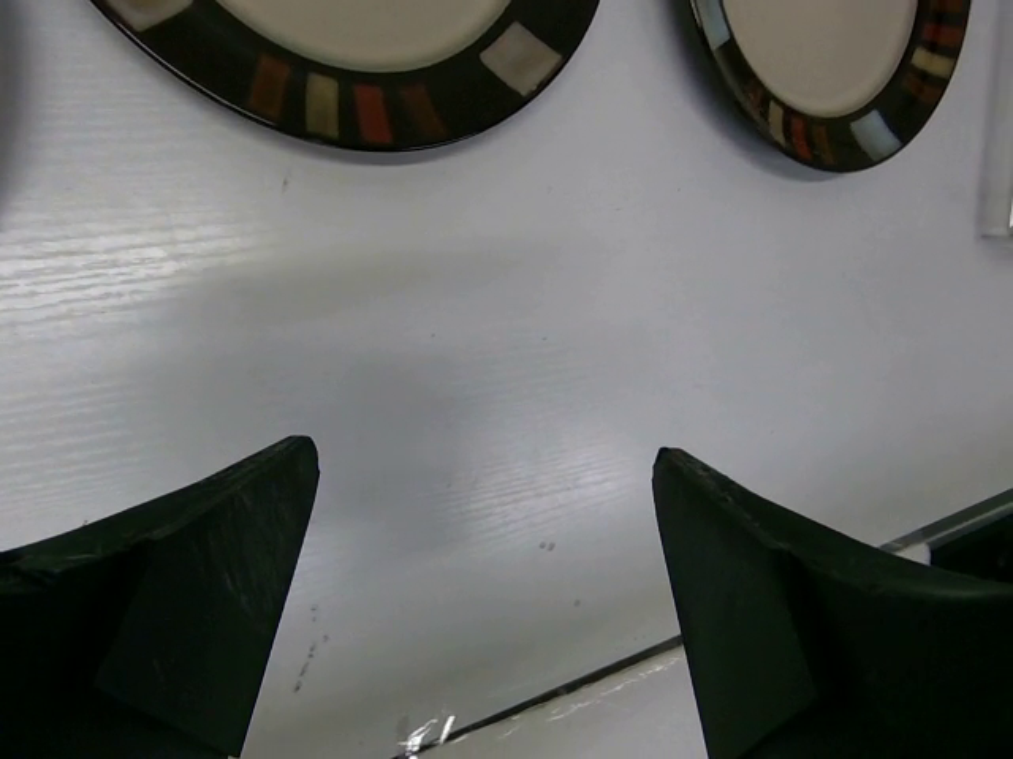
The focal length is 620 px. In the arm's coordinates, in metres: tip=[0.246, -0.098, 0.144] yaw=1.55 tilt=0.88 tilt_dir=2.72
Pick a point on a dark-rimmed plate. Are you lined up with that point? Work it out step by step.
Dark-rimmed plate: pixel (857, 141)
Where the gripper would land, going straight down: (359, 396)
Offset right in the picture ≈ 0.278 m
Offset up in the picture ≈ 0.140 m
Picture right, in the arm's axes = (cos(yaw), sin(yaw)) = (cos(1.55), sin(1.55)) = (0.021, 1.000)
Picture up, in the arm's axes = (-sin(yaw), cos(yaw)) = (-1.000, 0.021)
Move = offset right × picture right + offset up × picture up = 0.278 × (0.021, 1.000) + 0.140 × (-1.000, 0.021) = (-0.134, 0.281) m
New position = tip + move = (0.246, -0.098) + (-0.134, 0.281) = (0.112, 0.183) m
Length of the move = √((-0.134)² + 0.281²) = 0.311 m
Lined up (within 0.02 m)? 0.311 ≥ 0.02, so no
